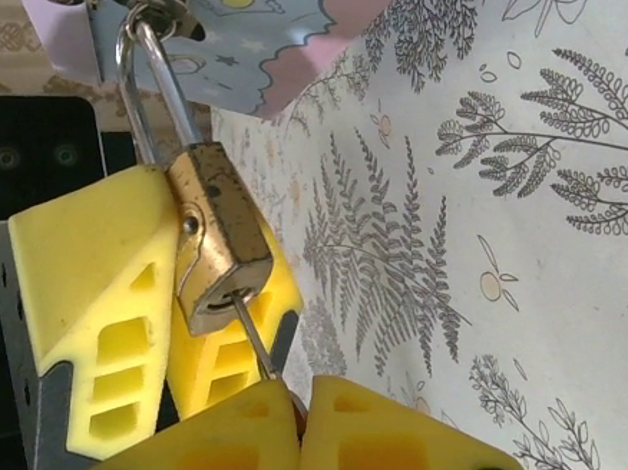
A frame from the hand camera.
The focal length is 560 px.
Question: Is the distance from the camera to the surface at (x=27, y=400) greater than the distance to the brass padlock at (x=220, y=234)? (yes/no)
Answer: yes

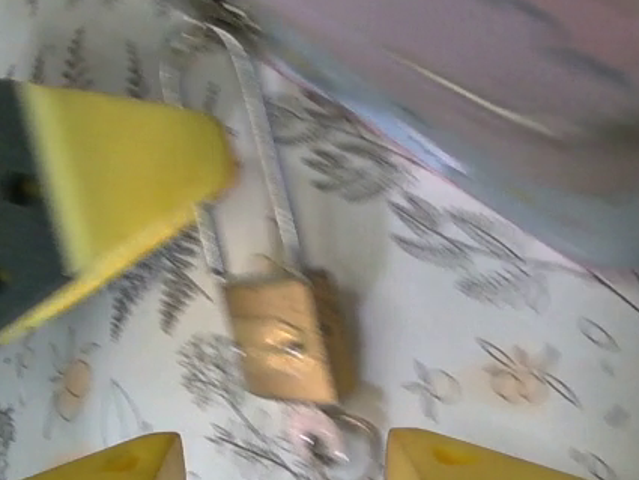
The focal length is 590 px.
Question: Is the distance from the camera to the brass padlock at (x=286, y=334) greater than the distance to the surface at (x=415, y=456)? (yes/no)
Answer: yes

